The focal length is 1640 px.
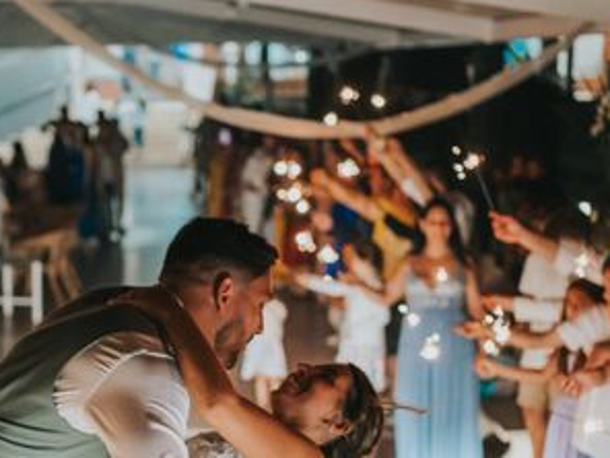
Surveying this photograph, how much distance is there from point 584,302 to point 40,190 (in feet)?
43.0

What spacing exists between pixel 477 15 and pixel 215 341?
932 cm

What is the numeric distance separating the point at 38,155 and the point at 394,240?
27202 mm

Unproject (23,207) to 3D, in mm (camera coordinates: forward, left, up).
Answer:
(16058, 2766, 218)

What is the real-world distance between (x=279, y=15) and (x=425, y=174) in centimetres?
737

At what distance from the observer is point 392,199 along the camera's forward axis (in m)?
9.91

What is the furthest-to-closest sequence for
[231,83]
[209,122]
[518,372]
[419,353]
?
[231,83]
[209,122]
[419,353]
[518,372]

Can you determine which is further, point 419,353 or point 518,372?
point 419,353

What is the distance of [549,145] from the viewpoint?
1811cm

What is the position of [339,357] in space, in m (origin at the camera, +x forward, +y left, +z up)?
(11.12, -0.23, -0.87)

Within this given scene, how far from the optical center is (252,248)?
11.2 ft

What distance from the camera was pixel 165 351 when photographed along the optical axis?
311 cm

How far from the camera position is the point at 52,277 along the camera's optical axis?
15204 mm

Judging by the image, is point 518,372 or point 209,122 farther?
point 209,122

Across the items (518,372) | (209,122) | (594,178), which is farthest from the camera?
(209,122)

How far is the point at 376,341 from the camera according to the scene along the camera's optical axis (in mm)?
9964

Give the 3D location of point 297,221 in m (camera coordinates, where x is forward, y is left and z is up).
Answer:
(14.61, 0.07, 0.06)

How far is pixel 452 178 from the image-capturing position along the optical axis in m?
14.9

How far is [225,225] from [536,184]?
21.2 ft

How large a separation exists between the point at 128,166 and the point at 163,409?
3348 cm

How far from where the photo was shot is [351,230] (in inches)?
598

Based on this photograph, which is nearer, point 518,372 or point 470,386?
point 518,372

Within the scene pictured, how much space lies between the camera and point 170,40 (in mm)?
18046
